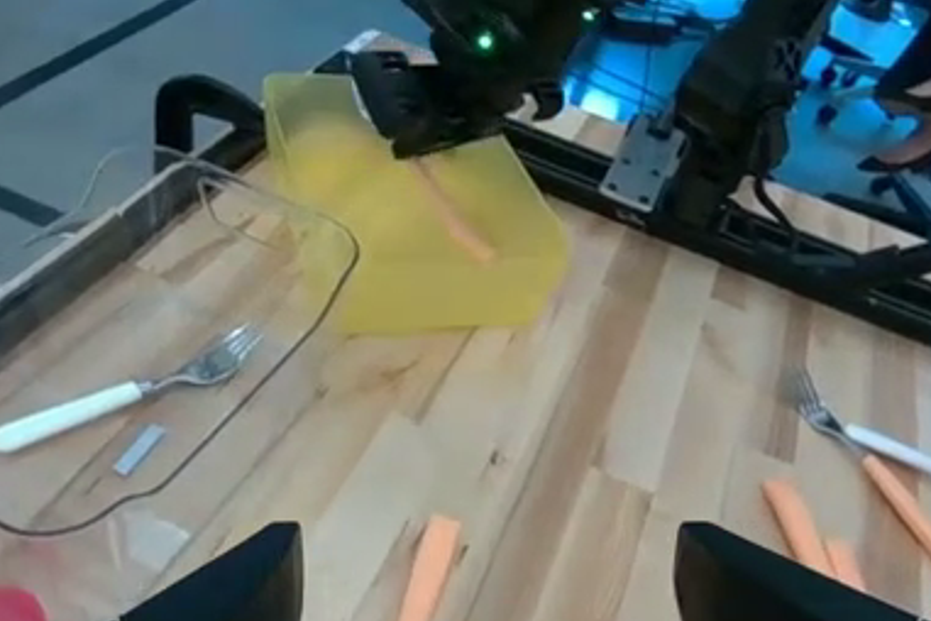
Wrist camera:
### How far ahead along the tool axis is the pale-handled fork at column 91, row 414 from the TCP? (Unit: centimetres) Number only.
34

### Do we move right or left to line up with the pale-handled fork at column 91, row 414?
left

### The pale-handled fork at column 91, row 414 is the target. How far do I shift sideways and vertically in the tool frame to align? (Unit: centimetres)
left 20, down 10

